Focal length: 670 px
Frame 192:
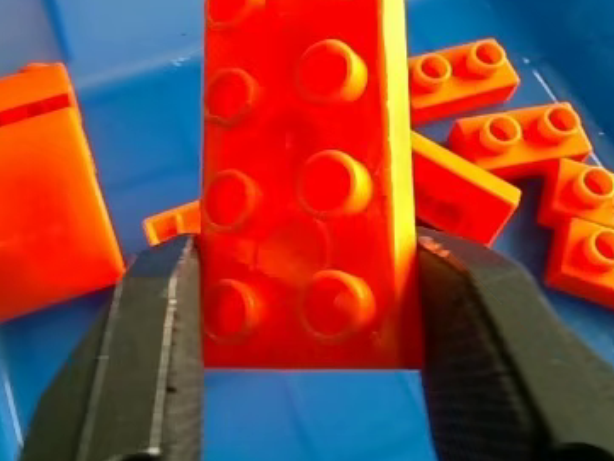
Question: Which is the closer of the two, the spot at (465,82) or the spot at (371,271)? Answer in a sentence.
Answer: The spot at (371,271) is in front.

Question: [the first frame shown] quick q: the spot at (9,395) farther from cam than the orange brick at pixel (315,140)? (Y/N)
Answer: Y

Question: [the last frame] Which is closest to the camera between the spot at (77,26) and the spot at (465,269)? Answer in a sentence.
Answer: It looks like the spot at (465,269) is nearer.

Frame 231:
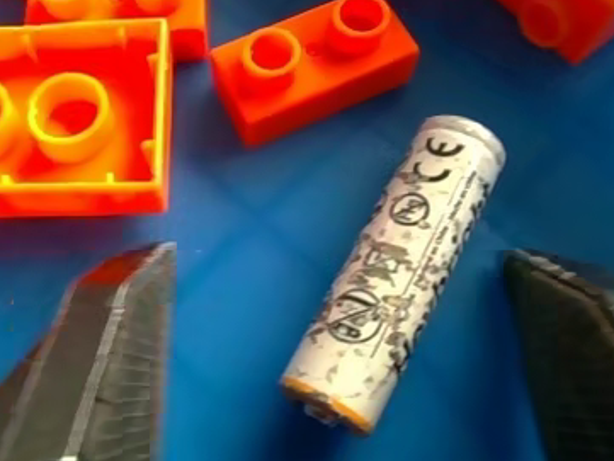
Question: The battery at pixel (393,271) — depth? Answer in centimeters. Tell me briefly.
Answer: Estimated at 9.5 centimeters.

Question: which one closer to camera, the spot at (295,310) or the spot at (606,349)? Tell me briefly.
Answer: The spot at (606,349), I think.

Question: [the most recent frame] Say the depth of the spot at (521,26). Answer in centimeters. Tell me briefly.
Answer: Close to 12.6 centimeters.

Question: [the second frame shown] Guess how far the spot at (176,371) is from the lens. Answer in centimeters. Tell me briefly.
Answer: Approximately 10.0 centimeters.

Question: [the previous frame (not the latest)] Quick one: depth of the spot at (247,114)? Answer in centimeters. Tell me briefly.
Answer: Approximately 9.3 centimeters.

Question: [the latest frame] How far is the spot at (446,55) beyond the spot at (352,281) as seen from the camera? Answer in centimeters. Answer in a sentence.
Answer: The spot at (446,55) is 3.1 centimeters farther back.

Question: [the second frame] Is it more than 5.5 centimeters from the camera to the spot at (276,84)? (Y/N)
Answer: Y

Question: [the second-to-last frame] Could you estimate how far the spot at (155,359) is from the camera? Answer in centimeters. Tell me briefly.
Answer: About 6.5 centimeters.

